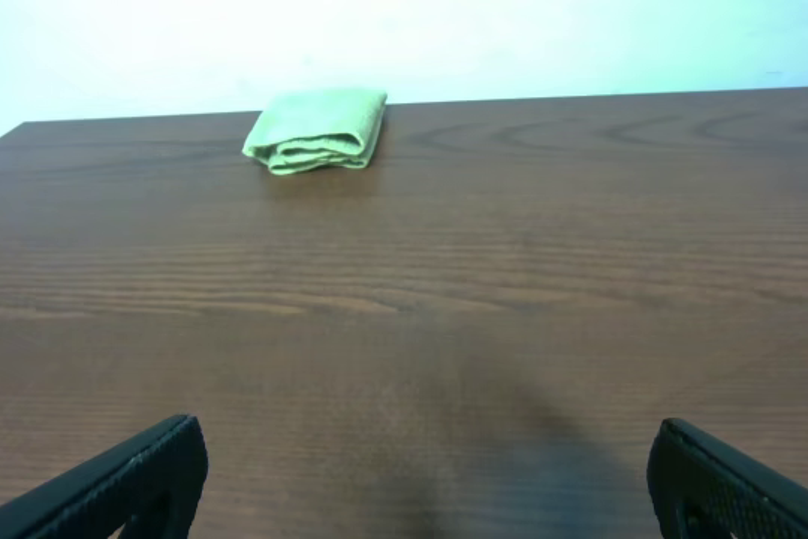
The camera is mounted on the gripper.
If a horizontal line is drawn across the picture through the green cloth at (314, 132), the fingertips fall below it.
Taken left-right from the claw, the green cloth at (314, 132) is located 10cm to the left.
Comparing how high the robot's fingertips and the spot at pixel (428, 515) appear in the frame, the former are higher.
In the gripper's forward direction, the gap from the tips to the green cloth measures 39cm.
